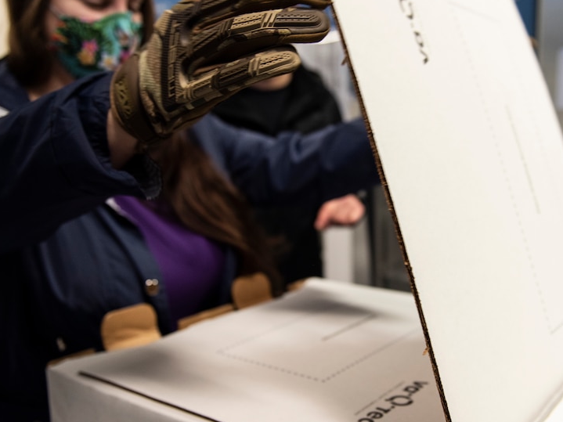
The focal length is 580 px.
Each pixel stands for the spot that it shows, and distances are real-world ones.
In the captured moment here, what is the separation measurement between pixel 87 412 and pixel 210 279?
0.31 meters

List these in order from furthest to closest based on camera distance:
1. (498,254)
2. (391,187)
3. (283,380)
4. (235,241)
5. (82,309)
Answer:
(235,241), (82,309), (283,380), (498,254), (391,187)

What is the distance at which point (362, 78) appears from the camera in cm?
37

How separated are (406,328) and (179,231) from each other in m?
0.37

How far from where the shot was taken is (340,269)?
2.00 m

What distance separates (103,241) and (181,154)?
0.21 m

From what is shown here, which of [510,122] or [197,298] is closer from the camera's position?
[510,122]

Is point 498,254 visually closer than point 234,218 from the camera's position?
Yes

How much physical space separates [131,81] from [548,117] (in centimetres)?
49

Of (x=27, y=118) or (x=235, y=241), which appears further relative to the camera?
(x=235, y=241)

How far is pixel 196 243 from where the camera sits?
0.87 m

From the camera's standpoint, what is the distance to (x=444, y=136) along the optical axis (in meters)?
0.43

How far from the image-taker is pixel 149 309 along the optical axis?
716mm

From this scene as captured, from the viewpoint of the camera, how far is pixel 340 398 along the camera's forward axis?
489mm

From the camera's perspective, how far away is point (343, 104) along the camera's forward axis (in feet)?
6.43

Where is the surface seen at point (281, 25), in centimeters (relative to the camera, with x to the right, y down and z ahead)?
(0, -14, 45)

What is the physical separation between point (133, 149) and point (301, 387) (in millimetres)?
270

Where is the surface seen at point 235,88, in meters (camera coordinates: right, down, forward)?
(-0.03, -0.09, 0.46)

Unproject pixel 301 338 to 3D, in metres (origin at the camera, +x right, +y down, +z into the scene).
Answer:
(0.02, 0.14, 0.65)

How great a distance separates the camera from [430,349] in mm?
347

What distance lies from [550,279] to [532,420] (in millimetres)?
151

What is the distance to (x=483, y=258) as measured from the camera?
0.42 metres

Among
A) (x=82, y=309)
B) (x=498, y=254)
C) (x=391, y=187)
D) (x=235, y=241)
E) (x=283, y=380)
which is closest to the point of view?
(x=391, y=187)
